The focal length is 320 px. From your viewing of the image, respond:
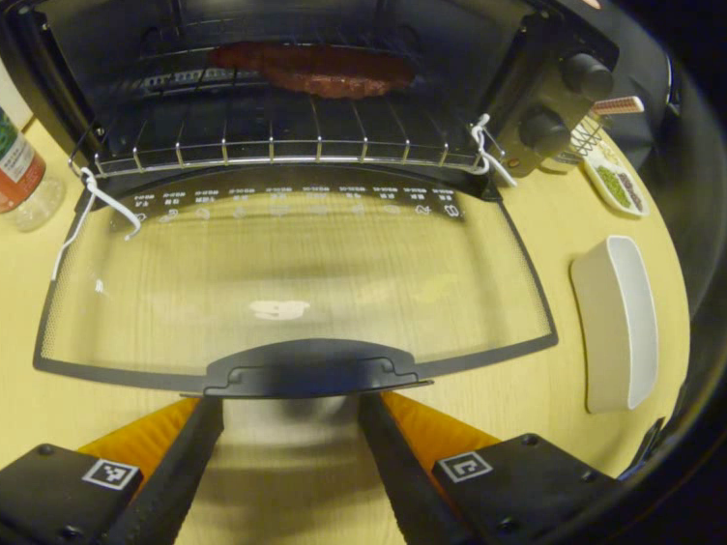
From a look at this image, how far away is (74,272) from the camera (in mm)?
134

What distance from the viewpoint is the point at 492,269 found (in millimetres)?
206

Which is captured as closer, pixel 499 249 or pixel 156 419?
pixel 156 419

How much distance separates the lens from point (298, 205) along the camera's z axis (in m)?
0.19

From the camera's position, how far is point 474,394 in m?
0.17

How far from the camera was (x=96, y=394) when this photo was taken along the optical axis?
11.3cm

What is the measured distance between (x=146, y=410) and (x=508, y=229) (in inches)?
11.03

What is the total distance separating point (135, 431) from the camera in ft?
0.25

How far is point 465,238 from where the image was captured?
20.9cm

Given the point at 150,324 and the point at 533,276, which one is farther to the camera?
the point at 533,276

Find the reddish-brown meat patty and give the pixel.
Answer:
(313,68)

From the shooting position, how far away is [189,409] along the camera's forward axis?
10.8 centimetres

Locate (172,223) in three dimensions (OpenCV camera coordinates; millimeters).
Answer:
(-117, -34, 163)

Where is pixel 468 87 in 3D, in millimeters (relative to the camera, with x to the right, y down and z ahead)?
(82, -137, 167)

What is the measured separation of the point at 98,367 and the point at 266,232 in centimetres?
13.8

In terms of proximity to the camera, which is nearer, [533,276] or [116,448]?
[116,448]

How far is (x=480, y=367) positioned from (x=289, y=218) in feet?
0.52

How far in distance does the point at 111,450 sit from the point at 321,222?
17.3 centimetres
